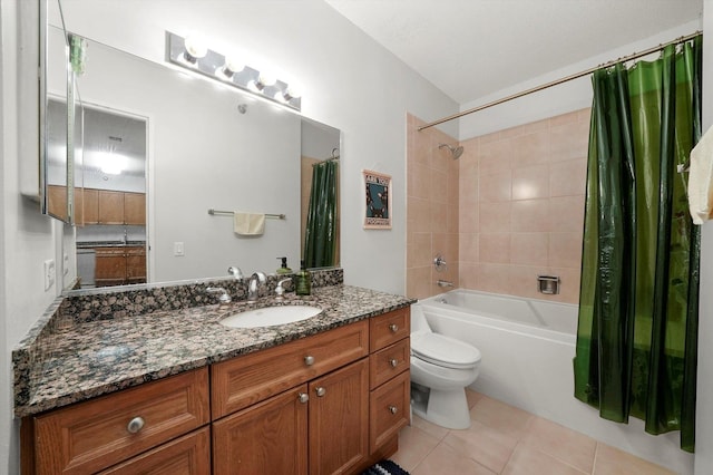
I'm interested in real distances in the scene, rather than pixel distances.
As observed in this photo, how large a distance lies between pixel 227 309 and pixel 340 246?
2.60ft

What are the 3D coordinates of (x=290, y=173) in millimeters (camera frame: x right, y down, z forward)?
(-378, -365, 1587)

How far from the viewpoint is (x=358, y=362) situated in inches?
46.4

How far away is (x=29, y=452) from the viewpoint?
56 cm

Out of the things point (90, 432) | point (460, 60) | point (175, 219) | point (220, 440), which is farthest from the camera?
point (460, 60)

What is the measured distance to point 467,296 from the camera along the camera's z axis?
284 cm

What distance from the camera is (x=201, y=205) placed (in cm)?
127

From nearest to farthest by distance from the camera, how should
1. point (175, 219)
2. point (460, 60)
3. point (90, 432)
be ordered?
point (90, 432), point (175, 219), point (460, 60)

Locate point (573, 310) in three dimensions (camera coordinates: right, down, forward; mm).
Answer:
(1747, 588, 2246)

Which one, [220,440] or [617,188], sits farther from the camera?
[617,188]

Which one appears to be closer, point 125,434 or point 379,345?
point 125,434

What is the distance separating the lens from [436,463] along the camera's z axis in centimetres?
141

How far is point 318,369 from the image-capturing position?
3.37 feet

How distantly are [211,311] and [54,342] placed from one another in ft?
1.46

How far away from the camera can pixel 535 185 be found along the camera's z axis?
96.7 inches

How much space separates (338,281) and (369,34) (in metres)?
1.74

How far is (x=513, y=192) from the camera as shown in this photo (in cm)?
258

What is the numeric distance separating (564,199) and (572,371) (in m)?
1.37

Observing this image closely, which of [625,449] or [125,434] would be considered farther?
[625,449]

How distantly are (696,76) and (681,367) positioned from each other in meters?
1.42

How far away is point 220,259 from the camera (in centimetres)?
132

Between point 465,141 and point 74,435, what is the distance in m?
3.22

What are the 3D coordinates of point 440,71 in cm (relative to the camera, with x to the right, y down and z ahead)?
(72, -142, 239)
